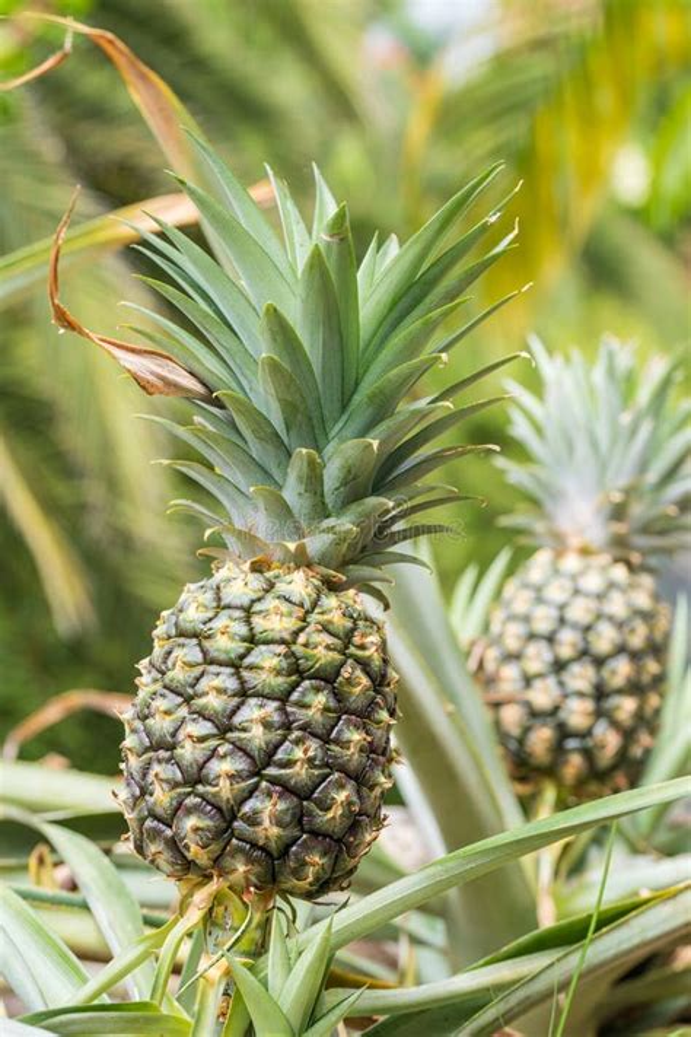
> What is the length of the pineapple near <286, 527> at its widest or tallest, whichever is longer? Reply in plain English.
It's about 12.1 inches long.
> Set the gripper width for the pineapple crown near <309, 371>: how wide is it? Reply in plain English.
Somewhere near 6.4 inches.
> Measure the width of the pineapple near <286, 527> from the image. Reply in plain English.
4.4 inches, roughly.
> How far is the pineapple near <286, 527> from where the picture was taken? Reply in plain English.
Approximately 30.0 inches.
> The pineapple near <286, 527> from the pineapple crown near <309, 371>, distance? Reply in plain English.
Somewhere around 2.7 inches.
